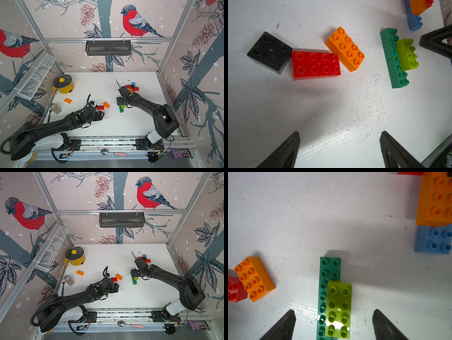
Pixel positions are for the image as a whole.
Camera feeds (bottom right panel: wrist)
Prompt: Calculate the gripper-frame translation, excluding approach, that aligns the gripper with the stacked orange brick at (438, 197). [inches] Positive means right and up.
Response: [4.8, 3.8]

Prompt: Calculate the gripper-frame translation, excluding approach, that aligns the gripper with the blue brick at (434, 240). [inches] Count right and up as positive.
Response: [5.3, 1.9]

Prompt: Figure out the distance from the fingertips to the shiny lime brick at (338, 308). [inches]
Response: 1.2

